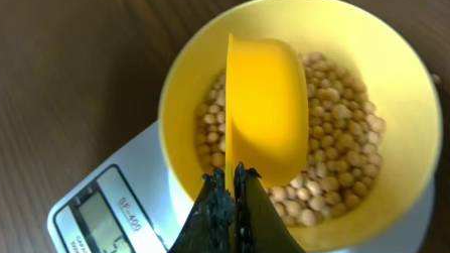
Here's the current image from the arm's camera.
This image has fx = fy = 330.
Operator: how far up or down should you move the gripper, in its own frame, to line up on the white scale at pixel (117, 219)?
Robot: 8.7 centimeters down.
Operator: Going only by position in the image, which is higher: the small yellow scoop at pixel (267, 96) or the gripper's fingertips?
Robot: The small yellow scoop at pixel (267, 96).
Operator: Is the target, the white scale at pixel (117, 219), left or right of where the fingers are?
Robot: Left.
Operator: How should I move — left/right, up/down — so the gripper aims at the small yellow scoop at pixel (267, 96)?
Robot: 1.5 centimeters to the right; 2.1 centimeters up.
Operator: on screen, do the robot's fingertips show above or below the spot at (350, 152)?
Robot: Below.
